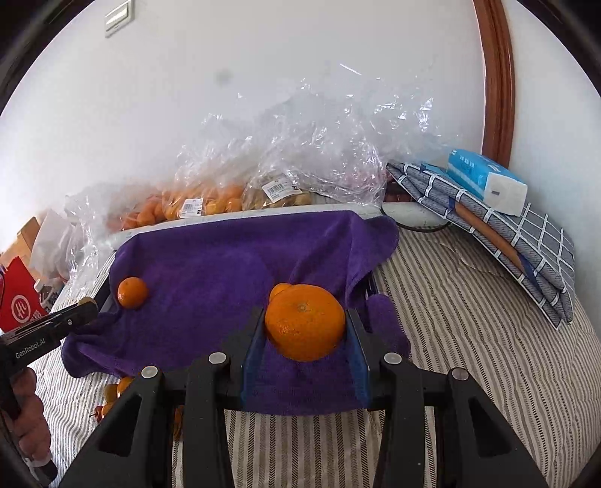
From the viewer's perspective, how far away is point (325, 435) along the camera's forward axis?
0.124m

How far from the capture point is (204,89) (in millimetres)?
316

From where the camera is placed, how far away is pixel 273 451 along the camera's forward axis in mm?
117

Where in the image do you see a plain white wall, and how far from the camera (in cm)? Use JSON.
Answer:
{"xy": [262, 75], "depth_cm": 31.3}

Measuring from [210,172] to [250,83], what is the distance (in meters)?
0.181

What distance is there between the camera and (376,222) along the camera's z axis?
26.3 centimetres

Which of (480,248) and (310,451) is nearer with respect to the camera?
(310,451)

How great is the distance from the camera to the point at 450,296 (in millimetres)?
201

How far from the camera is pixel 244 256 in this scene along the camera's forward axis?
0.875 ft

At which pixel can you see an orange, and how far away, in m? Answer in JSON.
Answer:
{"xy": [305, 321], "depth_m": 0.101}

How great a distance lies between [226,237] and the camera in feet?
0.939

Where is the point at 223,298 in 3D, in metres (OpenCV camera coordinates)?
(-0.084, 0.044, 0.225)

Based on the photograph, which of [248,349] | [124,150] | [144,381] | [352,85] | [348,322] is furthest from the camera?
[124,150]

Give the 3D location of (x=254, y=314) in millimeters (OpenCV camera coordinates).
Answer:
(-25, 29, 109)

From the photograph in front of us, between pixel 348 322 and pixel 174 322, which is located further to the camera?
pixel 174 322

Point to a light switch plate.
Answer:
(118, 16)

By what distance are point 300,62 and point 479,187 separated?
35.6cm

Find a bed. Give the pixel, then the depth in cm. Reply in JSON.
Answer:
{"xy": [469, 300], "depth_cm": 19.3}

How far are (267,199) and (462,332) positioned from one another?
297mm

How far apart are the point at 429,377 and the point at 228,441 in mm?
147

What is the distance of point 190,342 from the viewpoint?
0.187 meters
